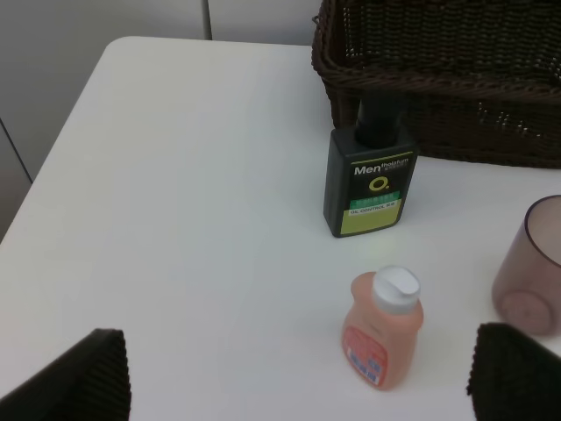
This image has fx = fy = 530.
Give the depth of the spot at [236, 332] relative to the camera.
approximately 41.9cm

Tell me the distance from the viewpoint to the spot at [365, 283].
approximately 35.1cm

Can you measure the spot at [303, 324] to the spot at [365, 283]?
approximately 9.2cm

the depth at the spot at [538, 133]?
approximately 48.7cm

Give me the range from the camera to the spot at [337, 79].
approximately 46.2cm

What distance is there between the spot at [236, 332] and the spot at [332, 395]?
approximately 8.8cm

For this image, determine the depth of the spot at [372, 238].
approximately 47.7cm

